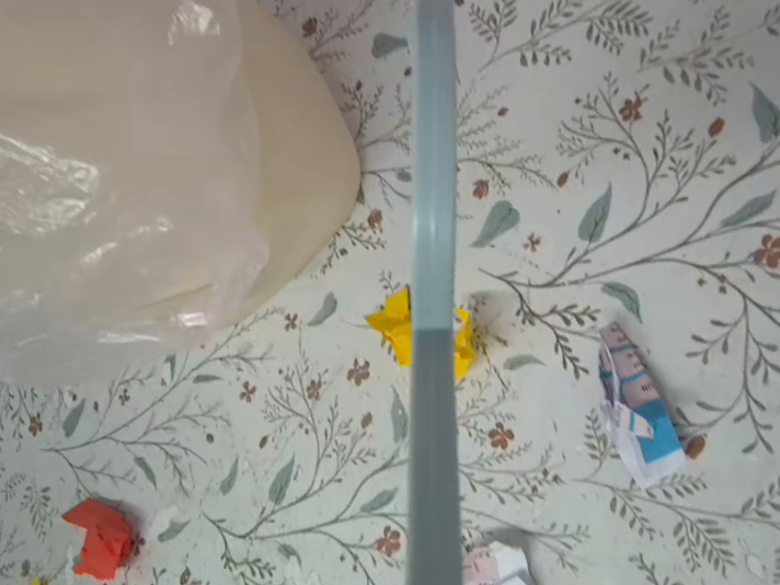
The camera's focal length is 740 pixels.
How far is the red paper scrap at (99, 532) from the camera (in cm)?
50.2
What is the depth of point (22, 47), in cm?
27.9
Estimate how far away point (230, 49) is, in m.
0.339
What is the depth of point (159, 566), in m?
0.504
